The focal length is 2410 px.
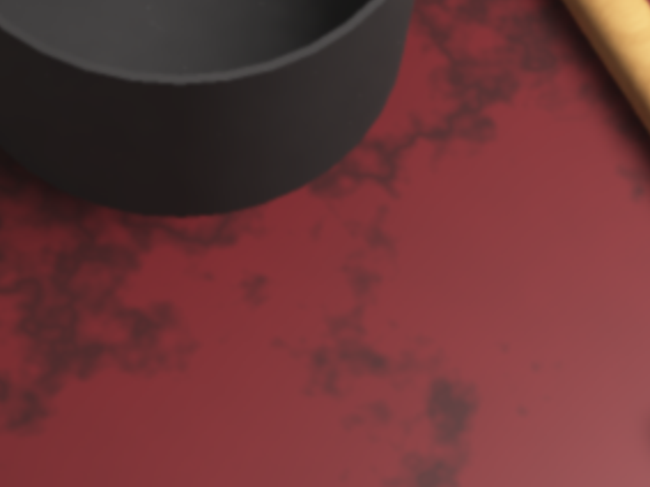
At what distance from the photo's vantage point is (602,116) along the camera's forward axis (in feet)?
2.856

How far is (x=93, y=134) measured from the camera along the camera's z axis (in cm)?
79.6

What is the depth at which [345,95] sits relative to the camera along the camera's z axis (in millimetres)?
811

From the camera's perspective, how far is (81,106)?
2.566 feet

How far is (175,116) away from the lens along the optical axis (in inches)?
30.58
